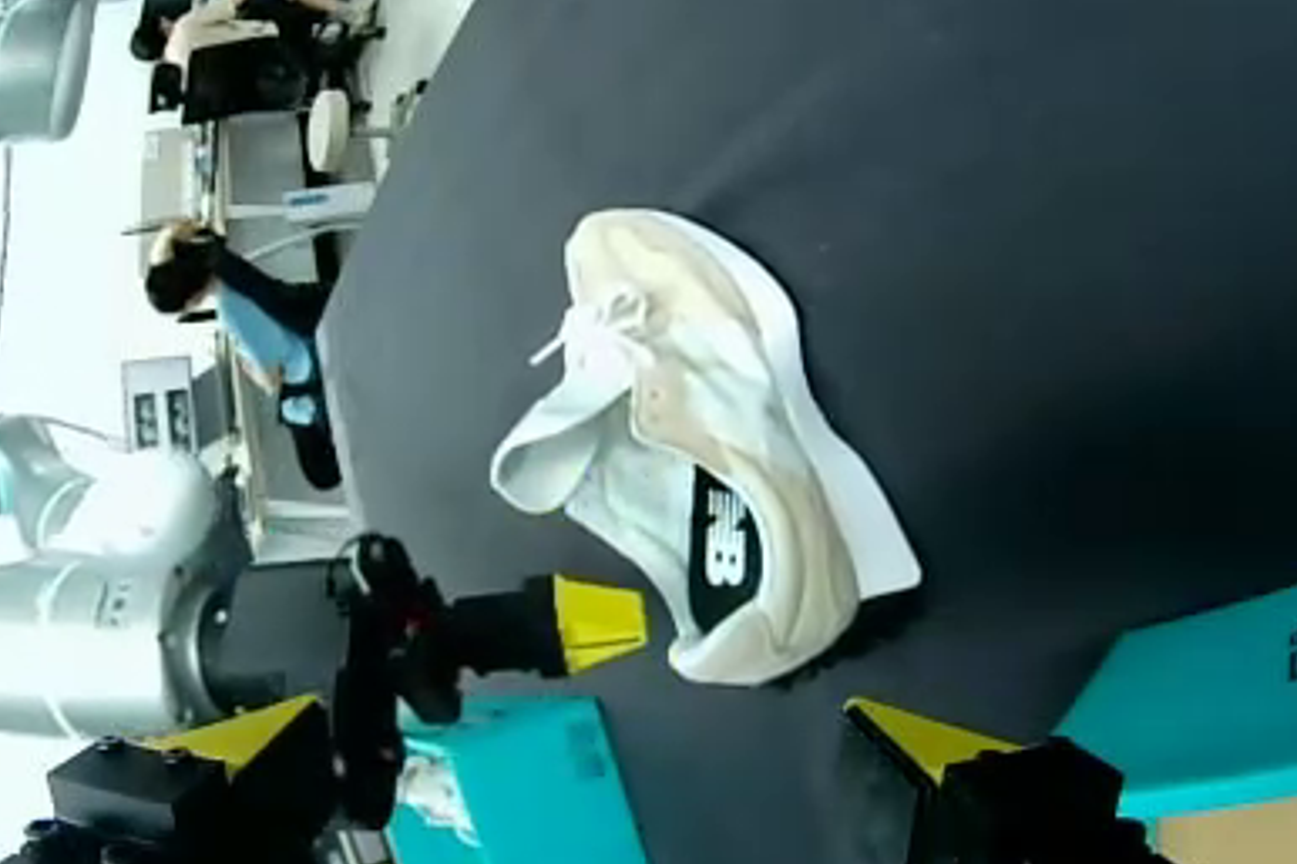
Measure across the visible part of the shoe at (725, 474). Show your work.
Physical size ≈ 19.5 cm
Edge pixels: (567, 316), (854, 604)
Size in the image = √((854 − 567)² + (604 − 316)²) = 407 px
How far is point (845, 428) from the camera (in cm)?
34.5
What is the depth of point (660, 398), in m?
0.312
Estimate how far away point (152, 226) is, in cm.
301.9
